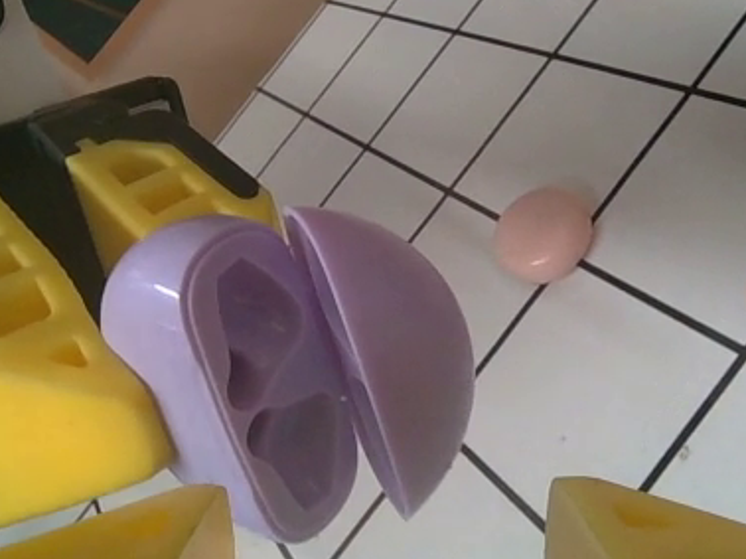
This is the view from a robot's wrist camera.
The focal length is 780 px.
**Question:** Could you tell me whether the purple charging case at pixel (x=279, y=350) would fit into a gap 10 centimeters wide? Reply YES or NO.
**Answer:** YES

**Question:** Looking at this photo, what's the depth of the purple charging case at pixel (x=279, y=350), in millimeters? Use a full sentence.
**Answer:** The range from the camera to the purple charging case at pixel (x=279, y=350) is 106 millimeters.

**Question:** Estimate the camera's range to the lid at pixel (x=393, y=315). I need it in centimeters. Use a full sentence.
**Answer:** From where the picture was taken, the lid at pixel (x=393, y=315) is about 9.9 centimeters away.

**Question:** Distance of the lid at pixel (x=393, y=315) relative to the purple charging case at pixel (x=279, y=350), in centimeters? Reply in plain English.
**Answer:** Straight-line distance, the purple charging case at pixel (x=279, y=350) to the lid at pixel (x=393, y=315): 1.8 centimeters.

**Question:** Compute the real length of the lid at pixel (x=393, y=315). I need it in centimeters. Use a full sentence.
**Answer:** The actual length of the lid at pixel (x=393, y=315) is close to 3.8 centimeters.

